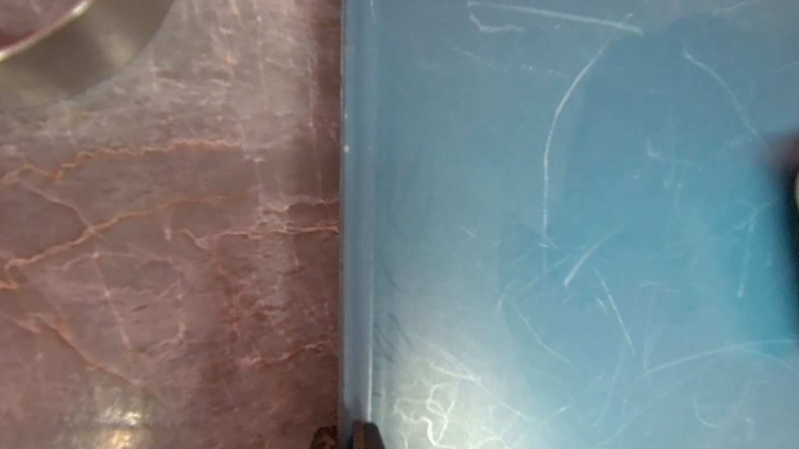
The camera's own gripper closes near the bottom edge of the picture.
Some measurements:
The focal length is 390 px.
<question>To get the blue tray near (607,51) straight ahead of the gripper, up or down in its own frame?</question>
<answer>up</answer>
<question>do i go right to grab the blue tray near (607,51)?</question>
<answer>yep</answer>
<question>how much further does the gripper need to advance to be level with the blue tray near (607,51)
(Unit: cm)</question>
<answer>approx. 4.8 cm</answer>
